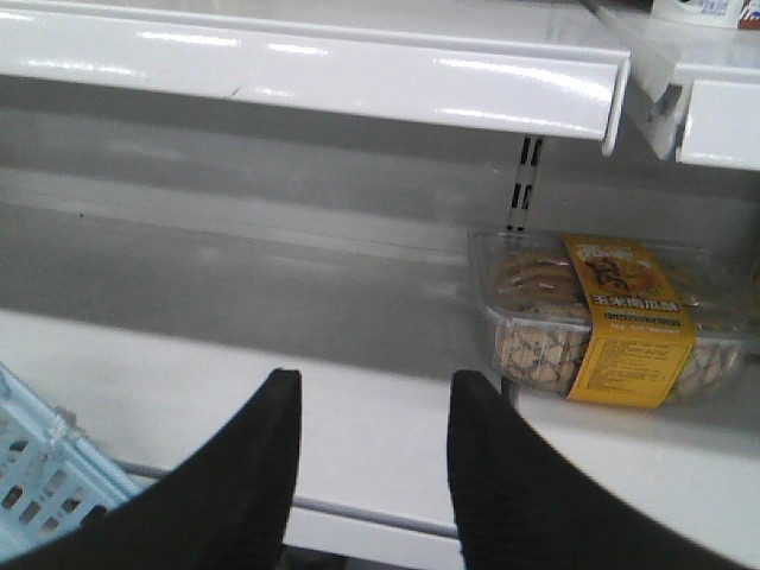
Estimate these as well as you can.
Checking: how far is the yellow label near (606, 315) from my camera right now? Roughly is fine.
44cm.
From the wrist camera view, how far is the basket near (37, 486) from the fingertips? Roughly is fine.
34cm.
How far to the left or right of where the gripper is pointing is the yellow label near (606, 315)? Roughly is fine.
Right 17cm.
